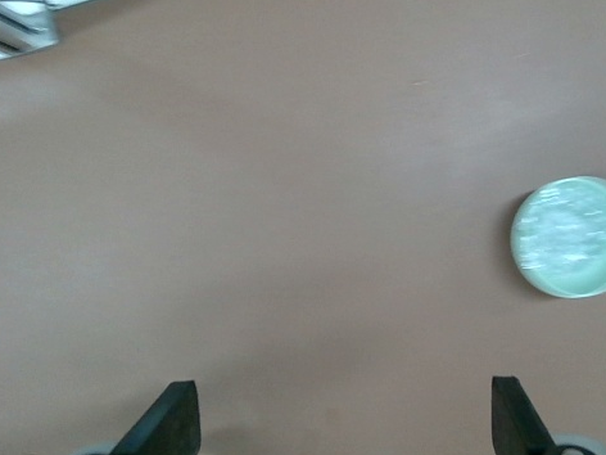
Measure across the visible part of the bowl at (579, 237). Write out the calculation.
Real span ≈ 13.5 cm
Edges: (567, 179), (587, 296)
Span in the image = √((587 − 567)² + (296 − 179)²) = 119 px
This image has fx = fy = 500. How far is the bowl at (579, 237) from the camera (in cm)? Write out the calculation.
Depth = focal length × real span ÷ span in the image = 500 × 13.5 ÷ 119 = 56.7 cm
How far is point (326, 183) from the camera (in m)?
0.60
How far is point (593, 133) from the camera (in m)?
0.60
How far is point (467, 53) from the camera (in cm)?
59.7
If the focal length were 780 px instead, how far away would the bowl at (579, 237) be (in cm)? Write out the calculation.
Depth = focal length × real span ÷ span in the image = 780 × 13.5 ÷ 119 = 88.5 cm
